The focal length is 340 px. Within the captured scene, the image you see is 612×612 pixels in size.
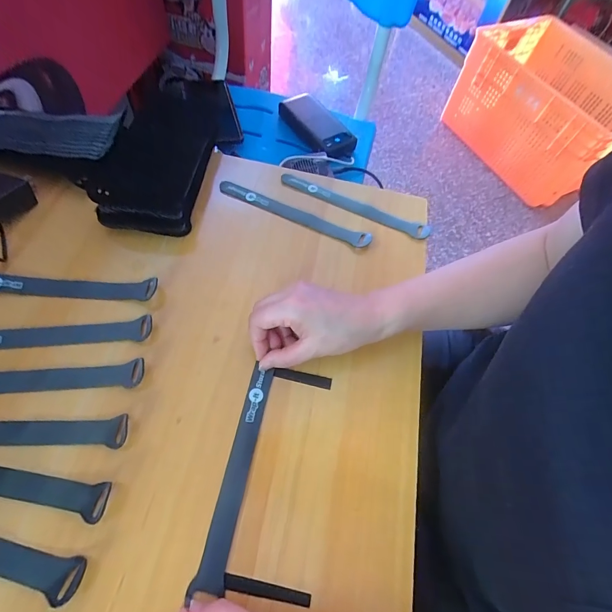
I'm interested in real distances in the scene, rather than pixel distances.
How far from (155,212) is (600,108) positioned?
260.5 cm

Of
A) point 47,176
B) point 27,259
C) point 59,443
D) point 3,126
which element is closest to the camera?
point 59,443

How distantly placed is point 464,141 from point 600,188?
1.710 metres

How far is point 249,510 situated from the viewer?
0.273m

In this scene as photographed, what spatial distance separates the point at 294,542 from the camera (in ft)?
0.878

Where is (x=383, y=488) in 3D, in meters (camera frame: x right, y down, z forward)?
(0.066, 0.155, 0.292)

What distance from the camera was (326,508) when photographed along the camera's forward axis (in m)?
0.282

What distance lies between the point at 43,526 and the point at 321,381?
24.6 cm

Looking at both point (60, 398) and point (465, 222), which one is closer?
point (60, 398)

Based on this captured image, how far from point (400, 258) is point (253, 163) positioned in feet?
0.796

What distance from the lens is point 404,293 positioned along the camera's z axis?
32.1 cm

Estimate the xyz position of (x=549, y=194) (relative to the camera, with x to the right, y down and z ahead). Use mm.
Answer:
(1032, -471, 1448)

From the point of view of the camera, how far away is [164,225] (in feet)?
1.253

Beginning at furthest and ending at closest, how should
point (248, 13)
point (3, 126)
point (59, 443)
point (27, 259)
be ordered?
1. point (248, 13)
2. point (3, 126)
3. point (27, 259)
4. point (59, 443)

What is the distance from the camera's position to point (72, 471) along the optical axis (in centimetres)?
27.8

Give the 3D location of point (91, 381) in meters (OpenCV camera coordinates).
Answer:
(-0.198, 0.069, 0.314)

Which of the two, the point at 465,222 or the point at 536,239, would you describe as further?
the point at 465,222

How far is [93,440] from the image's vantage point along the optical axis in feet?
0.946

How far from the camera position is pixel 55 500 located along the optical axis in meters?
0.269

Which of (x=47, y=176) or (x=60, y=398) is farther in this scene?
(x=47, y=176)

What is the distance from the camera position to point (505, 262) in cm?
33.2

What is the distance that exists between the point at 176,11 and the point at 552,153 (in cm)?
149.8

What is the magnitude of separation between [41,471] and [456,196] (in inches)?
57.71
